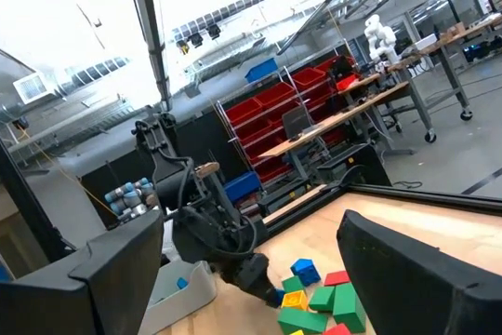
<question>Would a rightward motion of the gripper carry it toward the studded green brick near column 322, row 299? Reply YES or NO.</question>
<answer>YES</answer>
<question>Is the straight-line separation between the small red cube near column 336, row 278 and the gripper's fingertips more than 70 cm? Reply YES or NO.</question>
<answer>NO</answer>
<question>If the studded green brick near column 322, row 299 had to go to where the stray blue block near column 303, row 269 is, what would the move be in the camera's left/right, up/down and forward/back directions?</question>
<answer>0.7 cm left, 1.7 cm up, 7.8 cm forward</answer>
